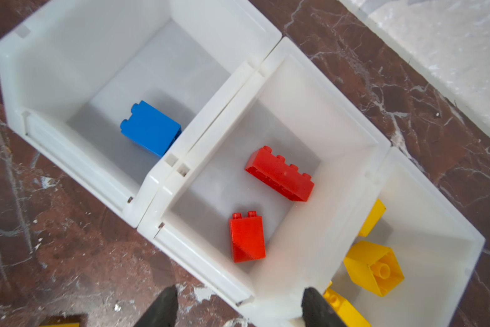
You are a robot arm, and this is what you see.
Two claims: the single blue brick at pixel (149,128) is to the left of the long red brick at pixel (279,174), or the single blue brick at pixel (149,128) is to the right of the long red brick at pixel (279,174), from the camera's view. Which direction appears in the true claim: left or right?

left

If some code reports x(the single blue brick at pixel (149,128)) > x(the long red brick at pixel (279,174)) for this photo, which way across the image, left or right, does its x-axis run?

left

